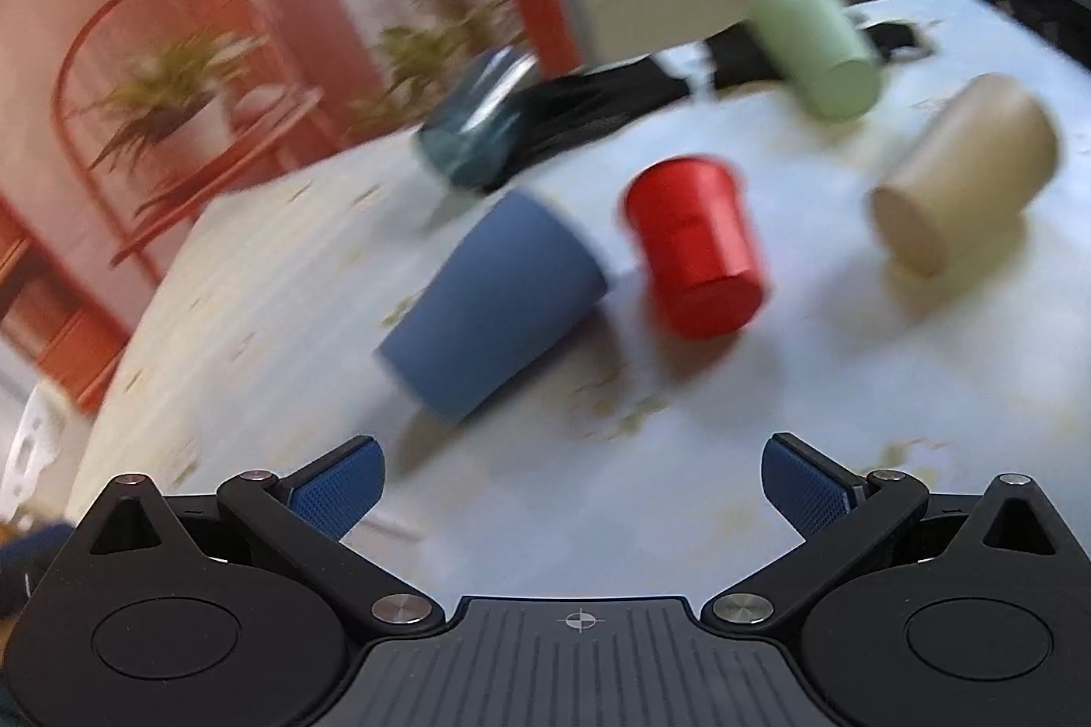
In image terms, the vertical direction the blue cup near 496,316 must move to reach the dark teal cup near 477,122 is up.
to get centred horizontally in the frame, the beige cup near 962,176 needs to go left.
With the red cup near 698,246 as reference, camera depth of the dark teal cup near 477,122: farther.
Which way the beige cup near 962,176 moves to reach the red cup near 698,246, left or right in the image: left.
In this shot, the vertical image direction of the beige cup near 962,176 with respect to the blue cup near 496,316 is up.
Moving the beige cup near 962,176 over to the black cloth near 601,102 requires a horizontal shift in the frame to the left.
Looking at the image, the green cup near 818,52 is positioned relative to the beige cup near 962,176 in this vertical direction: up.
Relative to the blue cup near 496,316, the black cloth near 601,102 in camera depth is farther.
